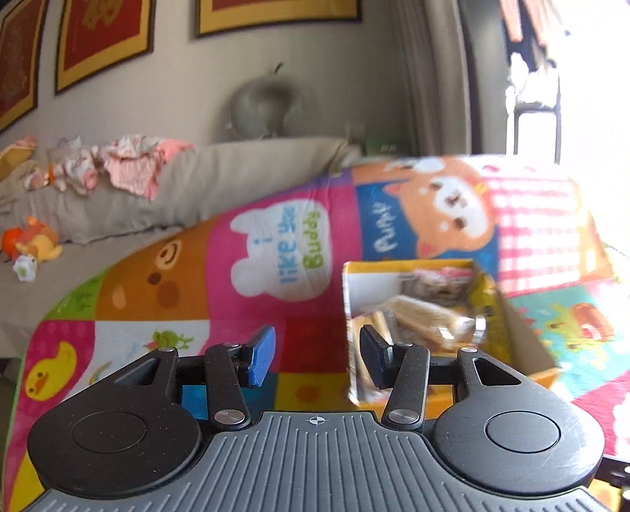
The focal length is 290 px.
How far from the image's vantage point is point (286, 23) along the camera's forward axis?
910mm

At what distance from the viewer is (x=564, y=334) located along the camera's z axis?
27.0 cm

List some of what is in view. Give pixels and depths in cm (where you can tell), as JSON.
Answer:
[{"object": "beige sofa", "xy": [221, 181], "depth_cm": 93.4}, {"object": "orange plush toy", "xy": [32, 240]}, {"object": "box", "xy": [370, 284], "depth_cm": 32.2}]

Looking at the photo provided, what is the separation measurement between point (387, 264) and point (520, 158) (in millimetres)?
355

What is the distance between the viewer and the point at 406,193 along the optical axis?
0.380 meters

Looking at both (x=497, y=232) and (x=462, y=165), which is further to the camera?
(x=462, y=165)

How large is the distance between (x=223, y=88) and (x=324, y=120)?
43.4 centimetres

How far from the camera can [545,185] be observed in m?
0.361

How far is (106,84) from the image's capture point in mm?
953

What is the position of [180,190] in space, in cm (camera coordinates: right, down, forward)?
(-47.5, -24.7, 94.1)

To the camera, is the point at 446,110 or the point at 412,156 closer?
the point at 446,110

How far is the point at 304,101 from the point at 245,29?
0.449 metres

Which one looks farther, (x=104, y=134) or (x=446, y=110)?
(x=104, y=134)

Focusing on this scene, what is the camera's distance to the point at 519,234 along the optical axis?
351 mm

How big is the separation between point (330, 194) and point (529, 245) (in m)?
0.307

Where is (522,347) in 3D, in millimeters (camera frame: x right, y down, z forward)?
(170, 72, 192)

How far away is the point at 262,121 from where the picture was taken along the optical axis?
1.008 metres

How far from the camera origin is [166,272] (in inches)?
14.52
